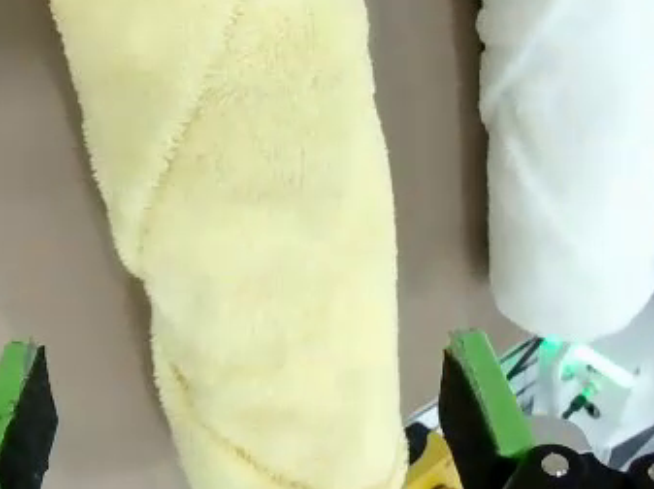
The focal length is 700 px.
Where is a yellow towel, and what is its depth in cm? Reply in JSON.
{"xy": [208, 10], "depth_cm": 15.7}
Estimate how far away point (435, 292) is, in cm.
31.6
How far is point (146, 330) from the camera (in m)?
0.24
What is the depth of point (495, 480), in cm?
10.3
